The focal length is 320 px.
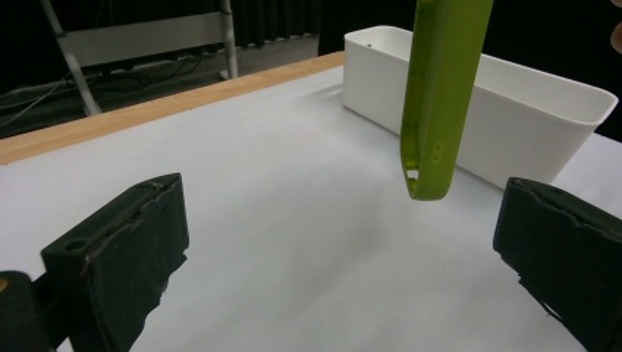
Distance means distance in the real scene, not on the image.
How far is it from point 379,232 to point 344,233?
32 mm

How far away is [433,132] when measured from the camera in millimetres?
124

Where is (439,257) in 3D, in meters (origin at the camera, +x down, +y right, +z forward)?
(0.067, 0.106, 0.263)

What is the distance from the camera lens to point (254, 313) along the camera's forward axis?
8.63 inches

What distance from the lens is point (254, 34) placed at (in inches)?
93.10

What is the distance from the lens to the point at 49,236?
0.844 ft

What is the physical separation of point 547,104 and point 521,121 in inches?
3.70

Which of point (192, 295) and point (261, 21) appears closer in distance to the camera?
point (192, 295)

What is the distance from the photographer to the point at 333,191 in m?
0.32

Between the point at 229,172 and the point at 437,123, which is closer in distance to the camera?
the point at 437,123

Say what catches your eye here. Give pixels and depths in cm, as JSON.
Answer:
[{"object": "green case", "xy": [442, 94], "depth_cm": 11.7}]

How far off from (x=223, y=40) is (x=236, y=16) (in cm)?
59.4

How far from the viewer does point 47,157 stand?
1.105 feet

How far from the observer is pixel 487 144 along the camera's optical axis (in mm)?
315

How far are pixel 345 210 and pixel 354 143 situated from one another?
115 mm

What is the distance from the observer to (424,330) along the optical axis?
0.711 ft

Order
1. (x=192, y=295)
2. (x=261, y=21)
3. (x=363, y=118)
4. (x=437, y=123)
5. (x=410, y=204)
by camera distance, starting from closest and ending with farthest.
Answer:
(x=437, y=123) → (x=192, y=295) → (x=410, y=204) → (x=363, y=118) → (x=261, y=21)

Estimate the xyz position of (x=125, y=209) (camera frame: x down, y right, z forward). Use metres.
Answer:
(0.007, -0.040, 0.069)
